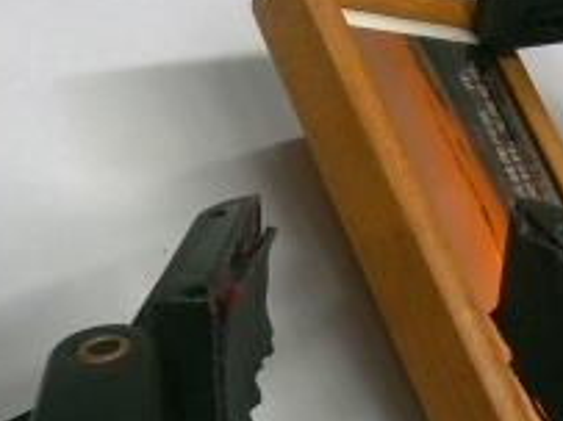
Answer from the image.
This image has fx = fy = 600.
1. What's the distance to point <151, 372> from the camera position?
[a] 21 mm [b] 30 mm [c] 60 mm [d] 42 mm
c
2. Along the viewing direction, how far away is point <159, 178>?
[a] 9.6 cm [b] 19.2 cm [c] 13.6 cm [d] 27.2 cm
b
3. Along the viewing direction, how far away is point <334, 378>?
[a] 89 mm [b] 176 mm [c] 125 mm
b
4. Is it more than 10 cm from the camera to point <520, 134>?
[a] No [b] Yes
b
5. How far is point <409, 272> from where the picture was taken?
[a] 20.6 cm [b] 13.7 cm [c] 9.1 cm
b
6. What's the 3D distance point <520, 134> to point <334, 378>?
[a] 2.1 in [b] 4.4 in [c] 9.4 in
b
